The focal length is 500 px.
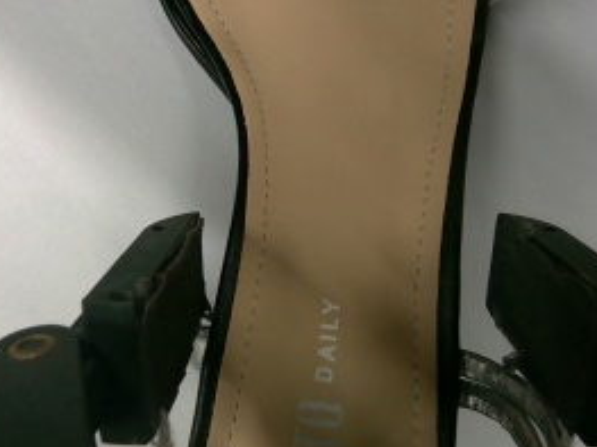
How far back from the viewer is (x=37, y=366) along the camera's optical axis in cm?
6.3

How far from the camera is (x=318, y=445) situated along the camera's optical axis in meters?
0.093

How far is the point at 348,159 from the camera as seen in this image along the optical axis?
0.348ft

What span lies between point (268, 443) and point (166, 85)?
0.315 feet

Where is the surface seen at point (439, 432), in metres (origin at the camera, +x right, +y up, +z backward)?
(0.027, -0.040, -0.095)

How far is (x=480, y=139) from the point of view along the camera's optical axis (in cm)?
13.4

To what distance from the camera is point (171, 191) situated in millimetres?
140

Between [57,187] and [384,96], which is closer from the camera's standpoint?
[384,96]

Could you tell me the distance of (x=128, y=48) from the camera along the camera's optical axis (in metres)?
0.136

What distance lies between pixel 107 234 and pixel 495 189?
11.0 cm

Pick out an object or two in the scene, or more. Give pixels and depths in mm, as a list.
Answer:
- sandal [346, 171]: 106 mm

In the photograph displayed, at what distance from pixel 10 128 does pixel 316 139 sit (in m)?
0.093

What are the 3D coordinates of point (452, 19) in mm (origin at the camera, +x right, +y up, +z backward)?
(36, 48, -115)

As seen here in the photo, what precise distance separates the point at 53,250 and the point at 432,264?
0.108 meters

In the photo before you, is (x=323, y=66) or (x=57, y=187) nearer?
(x=323, y=66)

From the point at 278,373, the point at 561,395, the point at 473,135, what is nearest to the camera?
the point at 561,395

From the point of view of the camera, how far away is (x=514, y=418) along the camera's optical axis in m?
0.077

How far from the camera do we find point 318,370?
0.315ft
